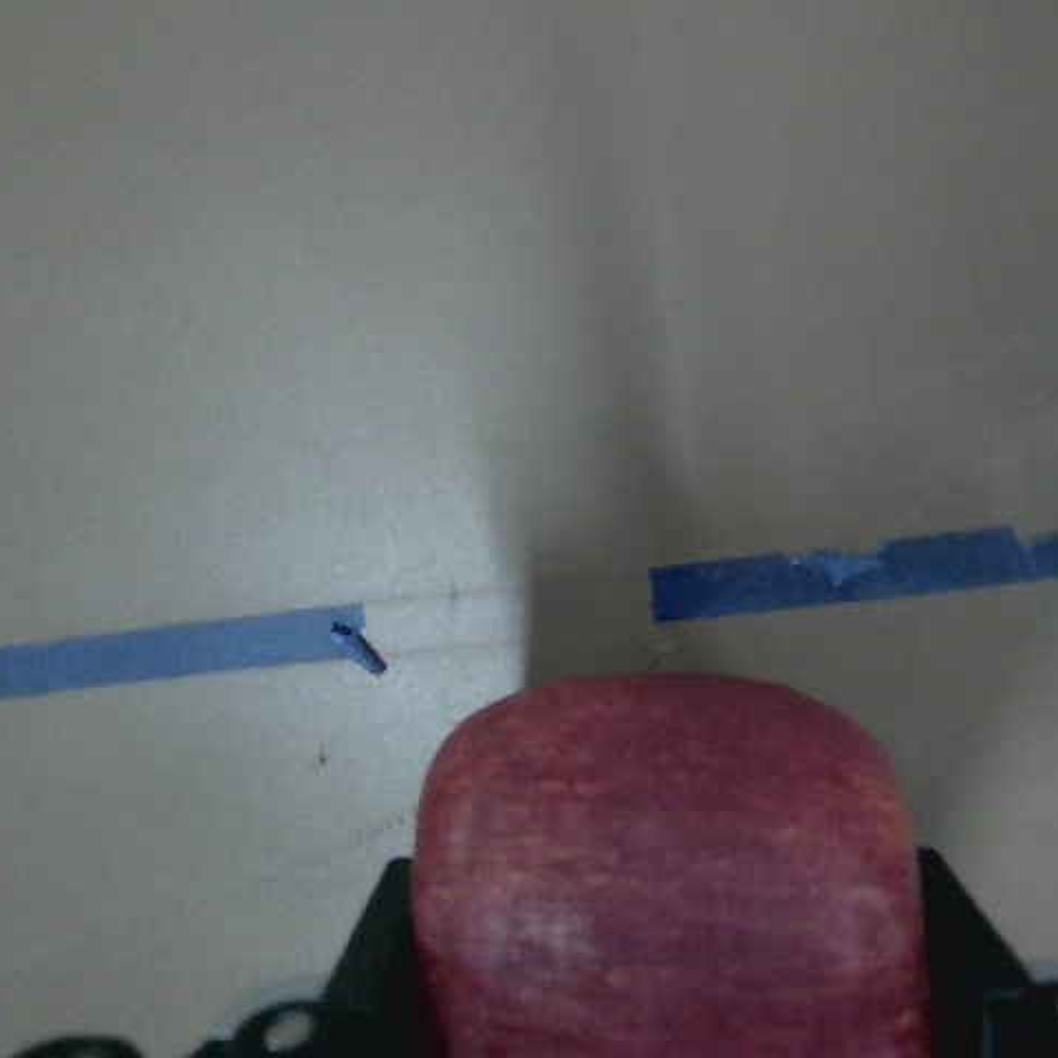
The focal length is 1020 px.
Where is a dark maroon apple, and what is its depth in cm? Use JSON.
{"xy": [668, 860], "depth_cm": 12.2}
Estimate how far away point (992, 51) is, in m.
0.14
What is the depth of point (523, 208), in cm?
15.7
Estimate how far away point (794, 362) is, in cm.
15.9
